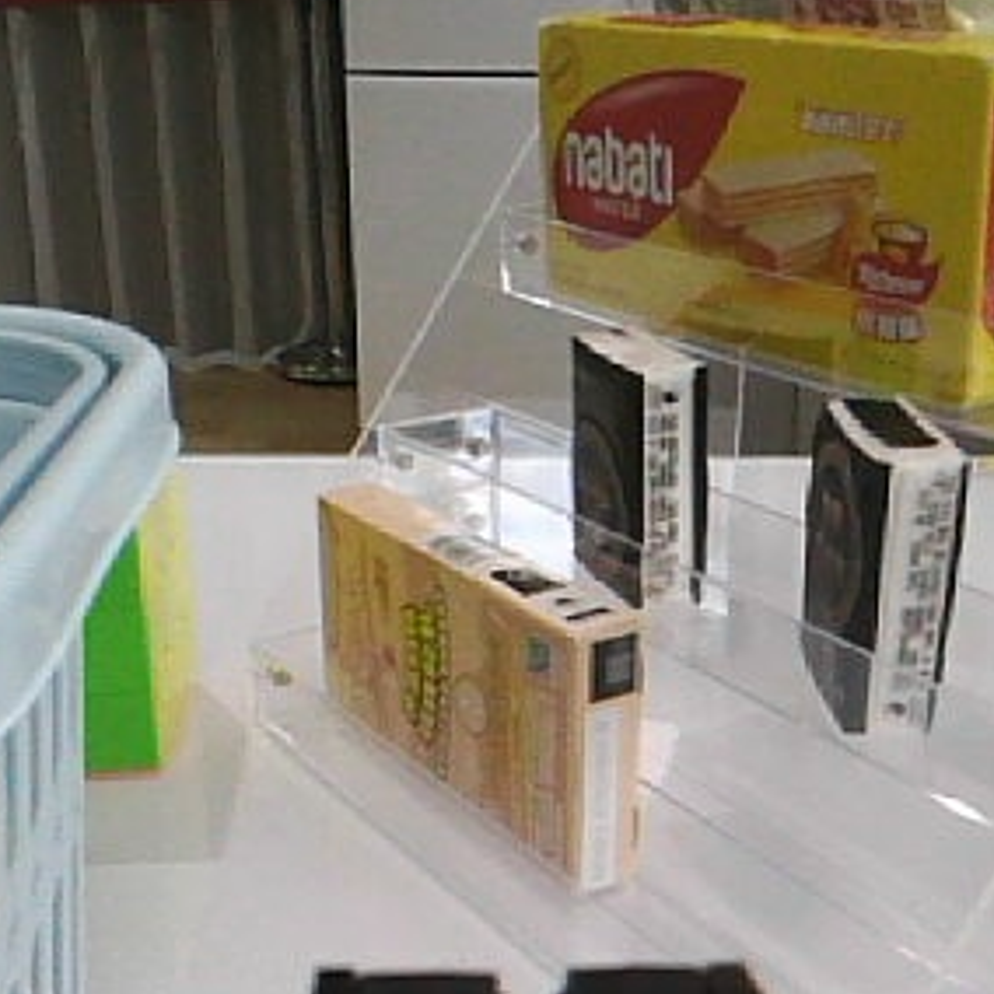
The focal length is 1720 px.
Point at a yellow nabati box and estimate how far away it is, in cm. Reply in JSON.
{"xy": [841, 201], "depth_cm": 47.0}
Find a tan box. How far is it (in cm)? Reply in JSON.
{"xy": [498, 670], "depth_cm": 50.0}
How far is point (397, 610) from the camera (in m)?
0.551
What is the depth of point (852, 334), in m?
0.482
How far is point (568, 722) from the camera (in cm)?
47.3
